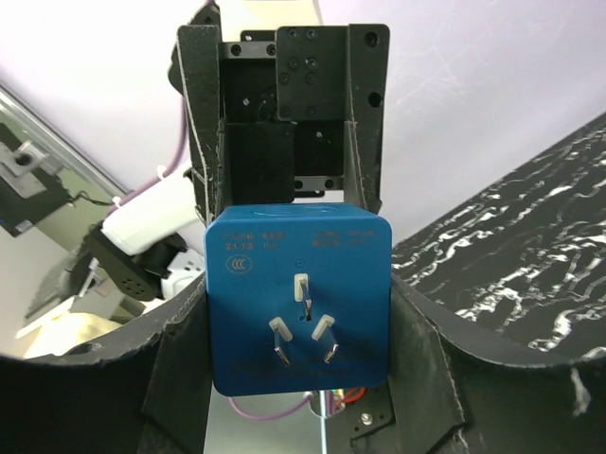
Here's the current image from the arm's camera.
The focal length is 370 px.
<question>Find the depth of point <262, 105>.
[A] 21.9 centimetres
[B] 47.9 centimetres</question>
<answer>[A]</answer>
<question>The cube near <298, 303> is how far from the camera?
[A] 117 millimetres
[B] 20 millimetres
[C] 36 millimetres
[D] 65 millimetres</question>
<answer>[A]</answer>
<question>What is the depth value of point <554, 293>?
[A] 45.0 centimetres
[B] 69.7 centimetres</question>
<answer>[A]</answer>
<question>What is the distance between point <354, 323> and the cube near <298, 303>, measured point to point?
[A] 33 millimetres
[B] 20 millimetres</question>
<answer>[B]</answer>
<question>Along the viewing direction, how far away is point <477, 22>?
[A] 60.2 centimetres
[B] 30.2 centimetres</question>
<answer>[A]</answer>
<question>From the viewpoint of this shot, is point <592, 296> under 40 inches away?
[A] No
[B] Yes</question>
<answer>[B]</answer>
